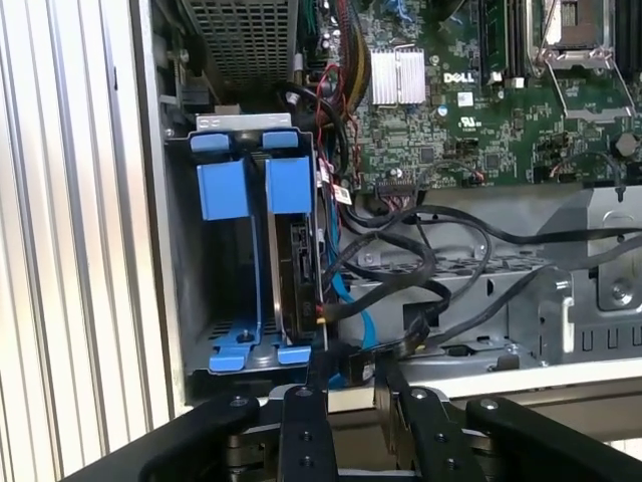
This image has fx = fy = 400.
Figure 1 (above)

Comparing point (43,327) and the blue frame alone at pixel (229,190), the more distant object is point (43,327).
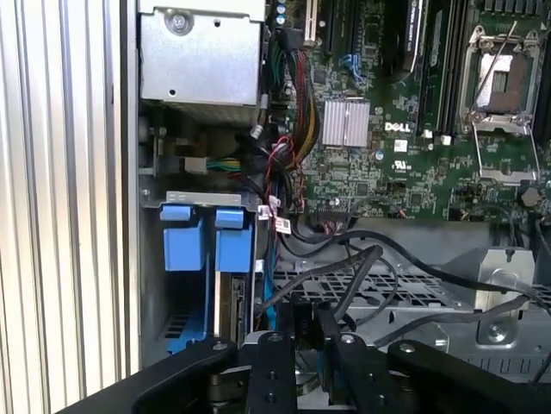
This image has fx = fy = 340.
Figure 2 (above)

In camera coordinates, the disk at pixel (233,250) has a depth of eight inches.
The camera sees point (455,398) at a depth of three inches.
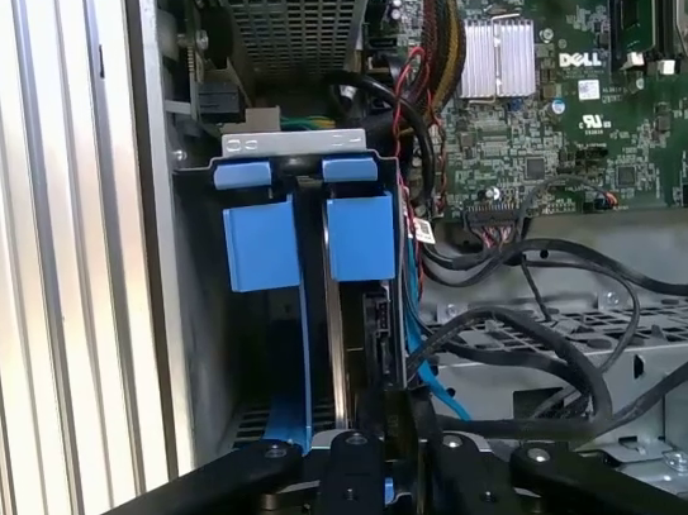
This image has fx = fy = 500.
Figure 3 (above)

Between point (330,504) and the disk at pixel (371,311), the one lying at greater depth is the disk at pixel (371,311).
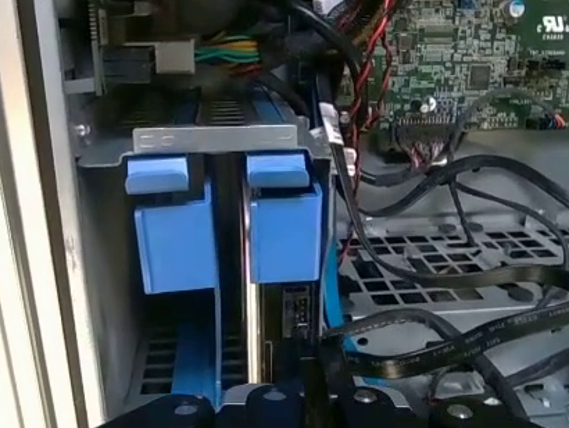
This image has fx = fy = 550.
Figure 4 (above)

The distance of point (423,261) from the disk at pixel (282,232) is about six inches.
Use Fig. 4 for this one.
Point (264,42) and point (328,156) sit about three inches from each other.
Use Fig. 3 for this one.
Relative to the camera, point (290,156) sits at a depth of six inches.
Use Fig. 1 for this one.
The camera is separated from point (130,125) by thirteen inches.
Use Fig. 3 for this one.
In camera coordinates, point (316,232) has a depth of seven inches.
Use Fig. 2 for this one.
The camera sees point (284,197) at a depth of twelve inches.
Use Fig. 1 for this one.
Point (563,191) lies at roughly fourteen inches from the camera.
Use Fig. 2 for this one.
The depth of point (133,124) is seven inches.
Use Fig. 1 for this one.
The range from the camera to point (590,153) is fourteen inches.
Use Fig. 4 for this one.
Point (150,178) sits six inches from the camera.
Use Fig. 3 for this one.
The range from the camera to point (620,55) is twelve inches.
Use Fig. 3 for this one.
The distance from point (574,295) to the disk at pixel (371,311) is eight inches.
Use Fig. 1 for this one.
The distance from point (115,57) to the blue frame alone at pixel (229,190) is nine inches.
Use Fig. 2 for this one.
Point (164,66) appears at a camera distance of seven inches.
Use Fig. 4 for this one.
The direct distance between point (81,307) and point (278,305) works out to two inches.
